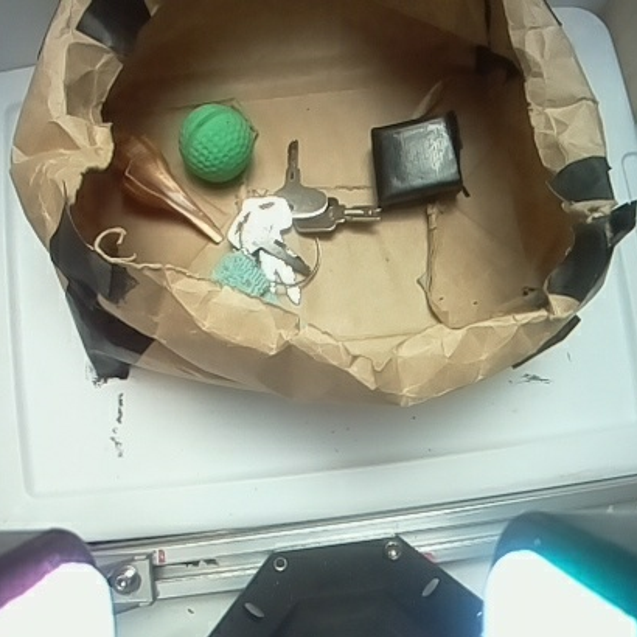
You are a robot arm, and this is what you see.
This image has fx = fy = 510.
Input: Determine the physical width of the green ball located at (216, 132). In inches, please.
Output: 1.5 in
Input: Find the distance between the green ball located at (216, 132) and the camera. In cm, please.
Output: 27.2 cm
